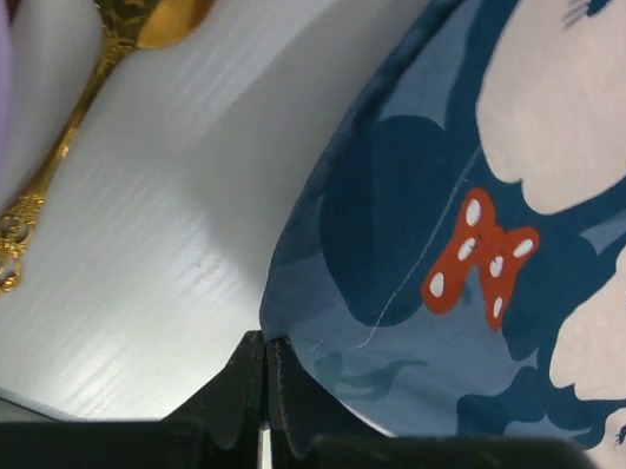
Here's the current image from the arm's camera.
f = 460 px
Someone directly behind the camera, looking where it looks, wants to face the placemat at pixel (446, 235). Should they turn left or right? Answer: right
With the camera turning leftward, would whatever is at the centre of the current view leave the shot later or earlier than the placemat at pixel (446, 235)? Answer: later
